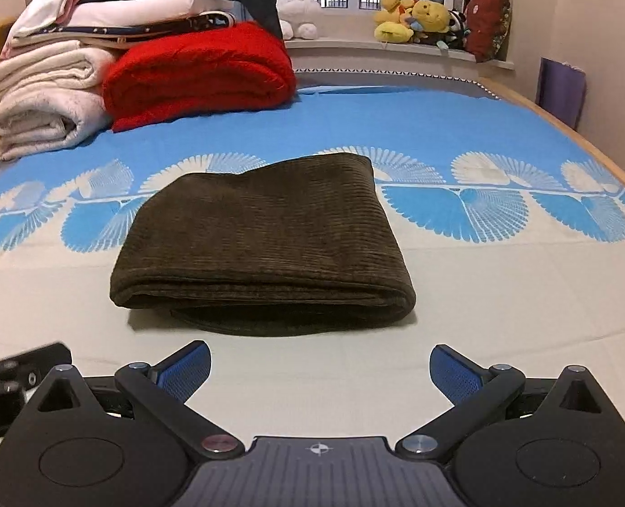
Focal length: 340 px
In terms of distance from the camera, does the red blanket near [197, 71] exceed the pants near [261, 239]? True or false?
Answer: true
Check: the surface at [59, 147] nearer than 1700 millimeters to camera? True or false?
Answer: true
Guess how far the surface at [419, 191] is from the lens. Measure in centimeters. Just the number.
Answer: 54.5
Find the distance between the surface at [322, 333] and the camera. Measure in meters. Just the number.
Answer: 0.337
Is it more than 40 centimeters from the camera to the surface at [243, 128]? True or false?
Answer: true
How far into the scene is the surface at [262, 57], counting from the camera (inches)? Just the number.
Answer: 31.6
